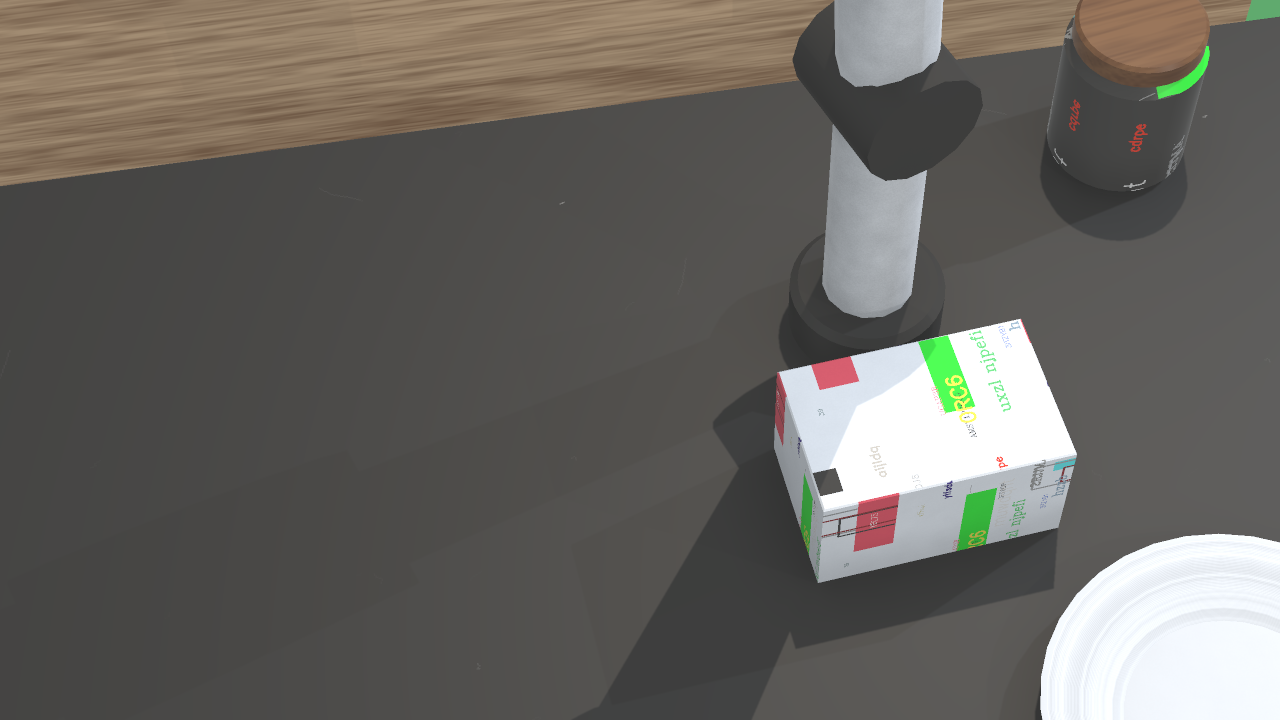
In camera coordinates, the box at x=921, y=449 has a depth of 41.3in.
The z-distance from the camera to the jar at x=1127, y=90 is 45.2in.
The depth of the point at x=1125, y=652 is 41.6in.
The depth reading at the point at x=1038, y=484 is 41.7in.
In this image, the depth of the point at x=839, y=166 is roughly 41.3in.
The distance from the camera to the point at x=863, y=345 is 44.4in.
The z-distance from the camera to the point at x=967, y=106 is 39.5in.
